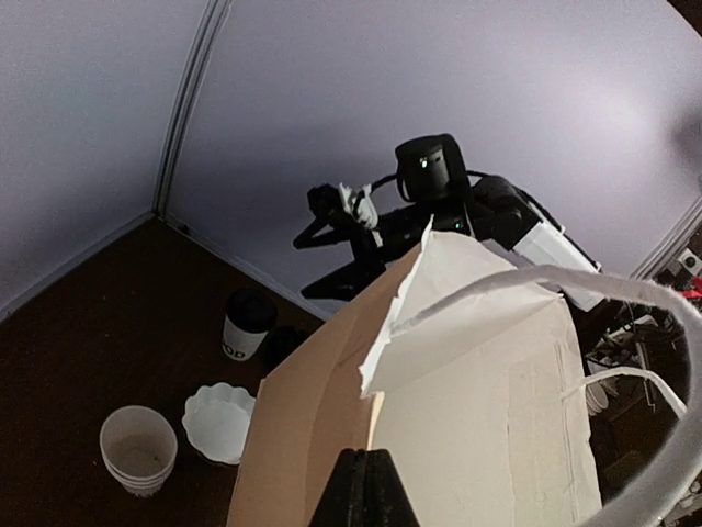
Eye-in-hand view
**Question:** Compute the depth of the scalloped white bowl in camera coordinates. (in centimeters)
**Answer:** 52.6cm

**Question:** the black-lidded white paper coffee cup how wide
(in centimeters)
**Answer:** 7.4cm

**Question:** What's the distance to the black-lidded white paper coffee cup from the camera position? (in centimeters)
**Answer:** 56.6cm

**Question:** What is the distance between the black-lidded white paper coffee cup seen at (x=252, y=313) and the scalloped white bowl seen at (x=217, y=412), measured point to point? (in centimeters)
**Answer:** 16.9cm

